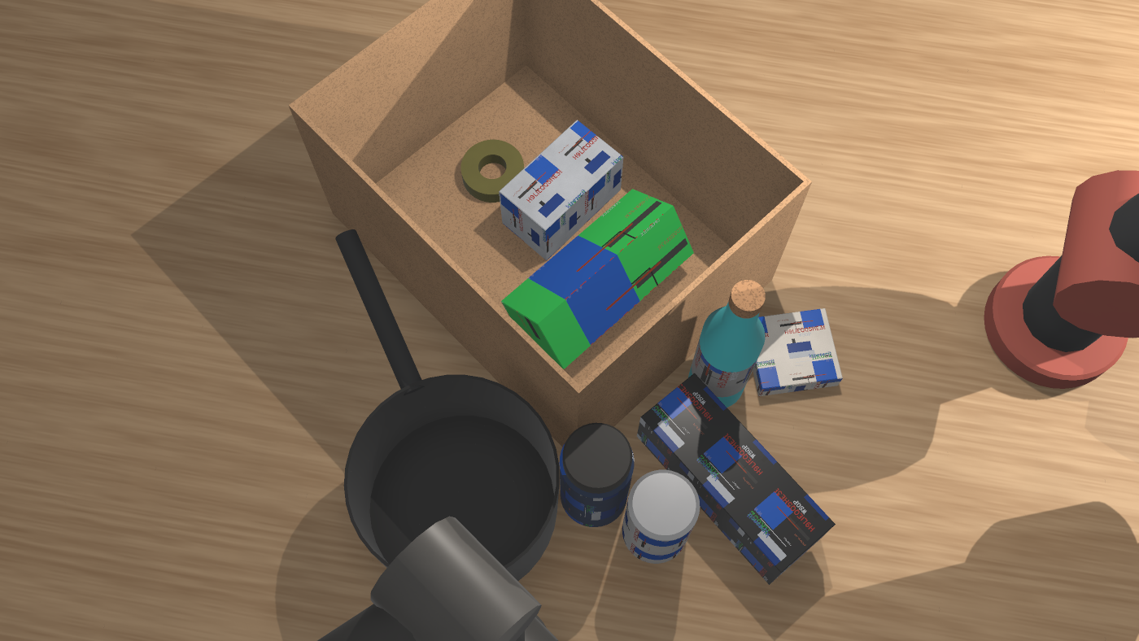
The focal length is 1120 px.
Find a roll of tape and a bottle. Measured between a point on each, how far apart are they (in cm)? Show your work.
Roll of tape: at (485, 157), depth ~ 128.2 cm
Bottle: at (731, 343), depth ~ 104.0 cm
Offset across the image ~ 32.2 cm
Depth offset = 128.2 - 104.0 = 24.2 cm
Straight-line distance = sqrt(offset across the image**2 + depth offset**2) = sqrt(32.2**2 + 24.2**2) = 40.3 cm
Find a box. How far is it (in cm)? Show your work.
Pixel: (600, 276)
Opposite edges: (573, 240), (632, 307)
Size in the image = sqrt((632 - 573)**2 + (307 - 240)**2) = 89 px
Actual size ~ 9.5 cm
Distance = focal length * actual size / size in the image = 1120 * 9.5 / 89 = 119.6 cm
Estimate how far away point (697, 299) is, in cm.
104.3
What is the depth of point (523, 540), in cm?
113.1
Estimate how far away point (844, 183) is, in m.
1.29
